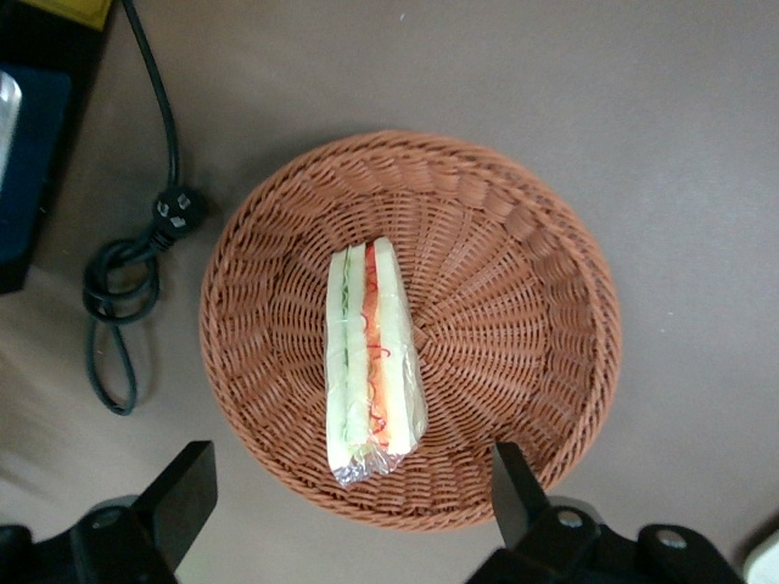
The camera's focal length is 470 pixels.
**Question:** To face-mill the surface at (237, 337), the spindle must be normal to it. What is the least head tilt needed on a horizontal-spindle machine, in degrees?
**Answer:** around 33 deg

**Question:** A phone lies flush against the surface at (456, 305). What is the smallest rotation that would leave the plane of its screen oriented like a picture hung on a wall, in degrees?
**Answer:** around 90 deg

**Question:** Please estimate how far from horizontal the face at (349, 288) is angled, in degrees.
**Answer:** around 48 deg

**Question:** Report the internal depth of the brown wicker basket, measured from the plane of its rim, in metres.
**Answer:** around 0.044 meters

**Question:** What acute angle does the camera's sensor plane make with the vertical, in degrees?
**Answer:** around 72 deg

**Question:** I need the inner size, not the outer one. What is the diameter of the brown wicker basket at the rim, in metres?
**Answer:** around 0.274 meters

